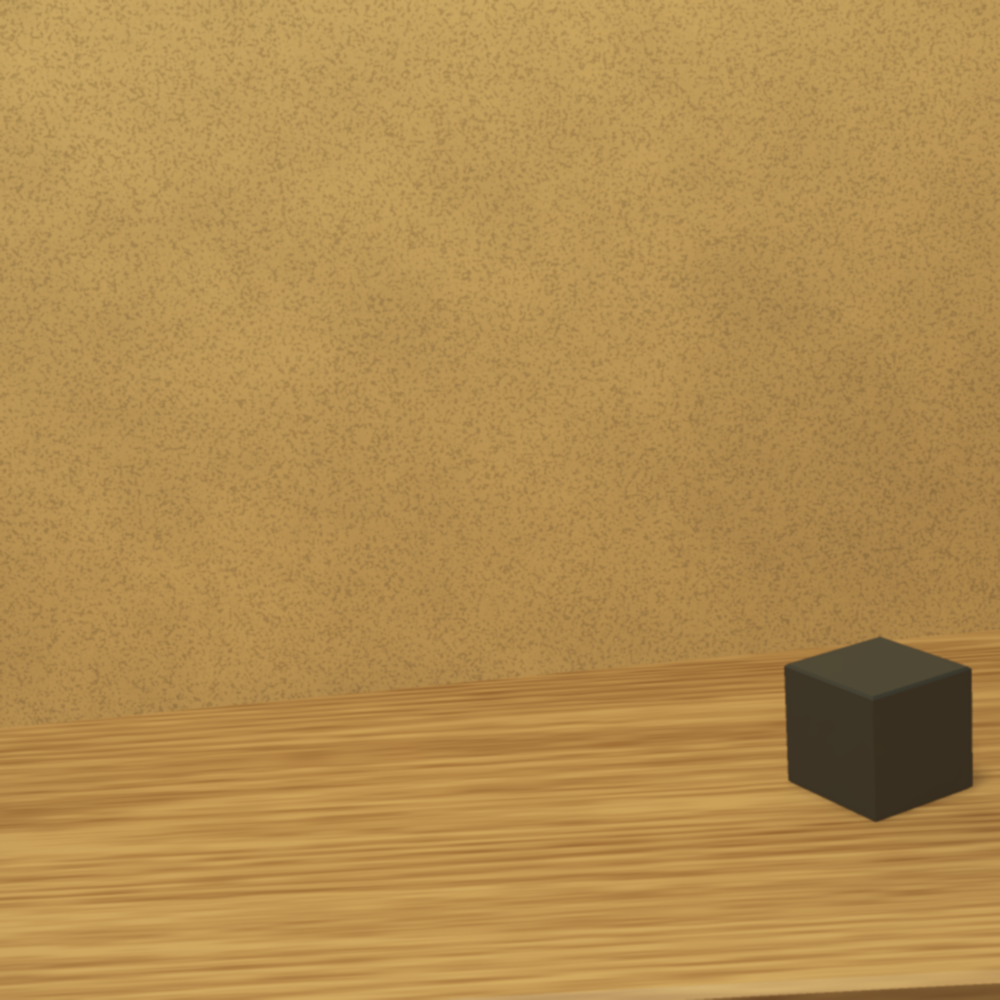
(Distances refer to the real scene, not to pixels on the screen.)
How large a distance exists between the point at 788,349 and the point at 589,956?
226 mm

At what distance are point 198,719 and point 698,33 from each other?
0.842ft

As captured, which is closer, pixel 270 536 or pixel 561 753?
pixel 561 753

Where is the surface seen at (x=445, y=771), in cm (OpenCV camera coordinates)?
(-1.5, 7.5, 47.7)

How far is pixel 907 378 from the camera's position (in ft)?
1.757

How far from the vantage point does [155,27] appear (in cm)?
49.2

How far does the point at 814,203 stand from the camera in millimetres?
520

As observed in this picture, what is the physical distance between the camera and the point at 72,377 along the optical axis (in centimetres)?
51.3

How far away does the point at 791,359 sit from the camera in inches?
20.90

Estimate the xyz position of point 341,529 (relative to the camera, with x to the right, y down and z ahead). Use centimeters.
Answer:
(-4.9, 0.9, 53.1)

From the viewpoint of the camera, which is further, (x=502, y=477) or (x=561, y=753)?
(x=502, y=477)

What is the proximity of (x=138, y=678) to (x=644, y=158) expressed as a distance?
22.3 centimetres

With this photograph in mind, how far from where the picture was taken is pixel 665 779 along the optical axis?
18.12 inches

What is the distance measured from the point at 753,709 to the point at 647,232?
146 mm

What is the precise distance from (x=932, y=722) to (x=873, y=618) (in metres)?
0.127

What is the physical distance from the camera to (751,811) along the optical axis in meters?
0.437

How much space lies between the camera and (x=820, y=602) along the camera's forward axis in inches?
21.66

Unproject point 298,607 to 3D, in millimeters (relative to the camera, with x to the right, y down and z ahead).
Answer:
(-63, 34, 536)

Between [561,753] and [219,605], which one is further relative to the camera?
[219,605]

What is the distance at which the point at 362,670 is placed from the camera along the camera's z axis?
542 millimetres

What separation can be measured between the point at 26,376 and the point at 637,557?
0.195 metres
